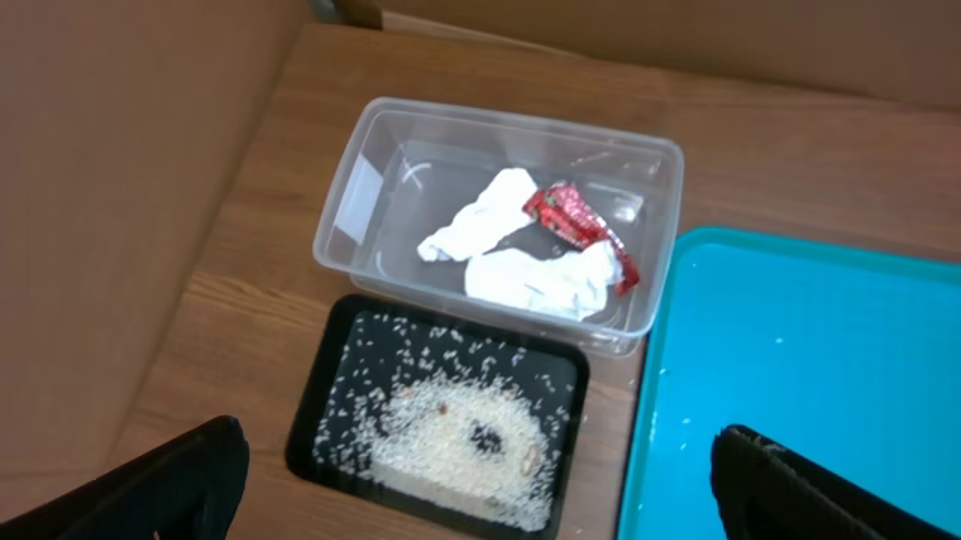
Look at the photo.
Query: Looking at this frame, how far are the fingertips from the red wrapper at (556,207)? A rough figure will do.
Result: The red wrapper at (556,207) is 0.43 m away.
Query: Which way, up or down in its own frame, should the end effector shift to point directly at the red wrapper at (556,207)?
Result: It's down.
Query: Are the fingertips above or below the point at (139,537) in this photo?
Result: In the photo, the fingertips are above the point at (139,537).
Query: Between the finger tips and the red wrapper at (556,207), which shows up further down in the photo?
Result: In the photo, the finger tips appear further down.
